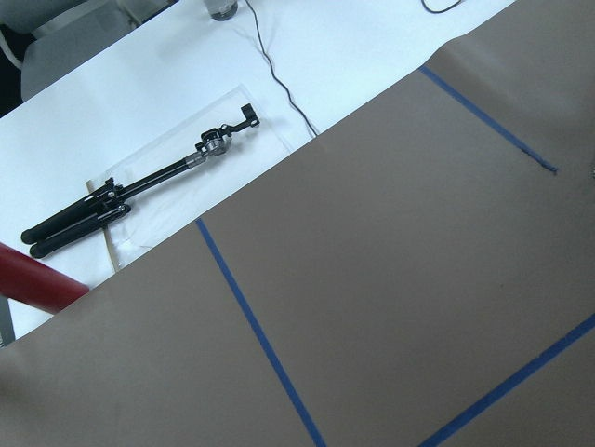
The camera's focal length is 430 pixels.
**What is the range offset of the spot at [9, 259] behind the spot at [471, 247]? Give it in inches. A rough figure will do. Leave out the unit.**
4

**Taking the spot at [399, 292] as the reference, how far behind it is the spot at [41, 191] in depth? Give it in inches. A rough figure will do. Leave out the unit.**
15

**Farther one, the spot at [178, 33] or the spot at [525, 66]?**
spot at [178, 33]

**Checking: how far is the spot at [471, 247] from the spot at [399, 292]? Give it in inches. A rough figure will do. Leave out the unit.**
4

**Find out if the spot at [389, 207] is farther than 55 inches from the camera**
nope

